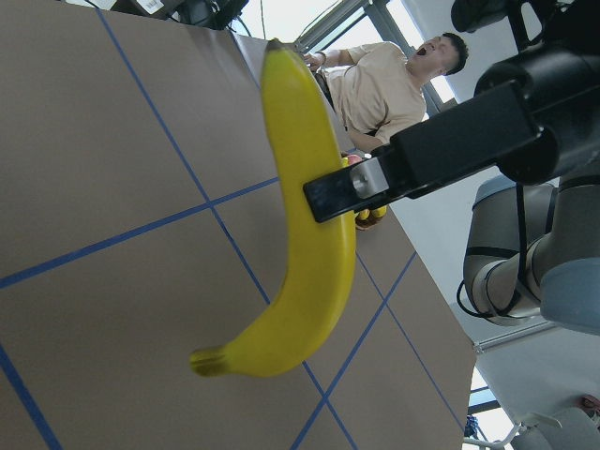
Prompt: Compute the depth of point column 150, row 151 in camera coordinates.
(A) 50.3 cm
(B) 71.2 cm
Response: B

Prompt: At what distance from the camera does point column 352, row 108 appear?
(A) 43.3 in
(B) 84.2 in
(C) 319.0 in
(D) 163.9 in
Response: B

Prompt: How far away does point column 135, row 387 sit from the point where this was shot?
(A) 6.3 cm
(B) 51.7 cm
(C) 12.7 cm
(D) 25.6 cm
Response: B

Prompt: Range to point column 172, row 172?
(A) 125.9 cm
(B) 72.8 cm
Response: B

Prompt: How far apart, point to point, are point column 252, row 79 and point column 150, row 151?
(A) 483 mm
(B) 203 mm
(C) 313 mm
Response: A

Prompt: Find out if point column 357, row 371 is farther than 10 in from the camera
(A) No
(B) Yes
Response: B

